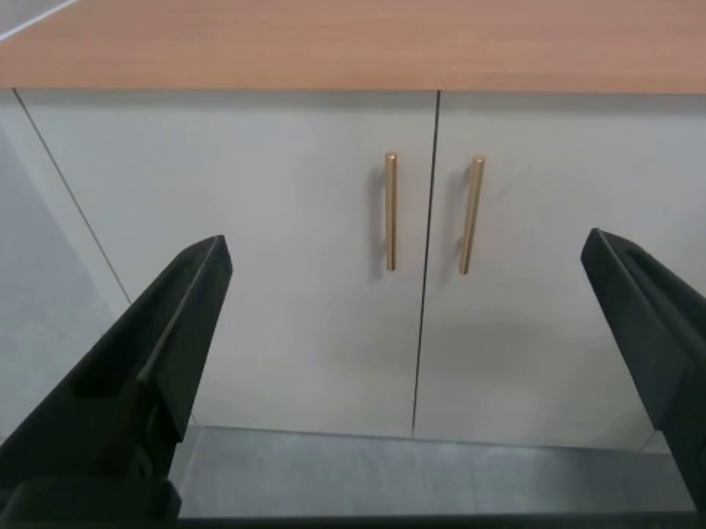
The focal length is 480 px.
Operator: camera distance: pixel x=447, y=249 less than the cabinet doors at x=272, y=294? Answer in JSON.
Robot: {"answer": true}
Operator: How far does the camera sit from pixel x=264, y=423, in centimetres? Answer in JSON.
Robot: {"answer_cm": 84.9}
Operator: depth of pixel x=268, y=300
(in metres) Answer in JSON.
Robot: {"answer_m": 0.622}
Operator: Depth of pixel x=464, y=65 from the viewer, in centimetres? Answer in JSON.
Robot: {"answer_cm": 38.4}
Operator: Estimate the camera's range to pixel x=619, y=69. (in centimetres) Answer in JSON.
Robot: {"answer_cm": 36.9}
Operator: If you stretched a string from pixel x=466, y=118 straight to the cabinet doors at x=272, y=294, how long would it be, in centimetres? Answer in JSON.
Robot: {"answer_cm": 32.8}
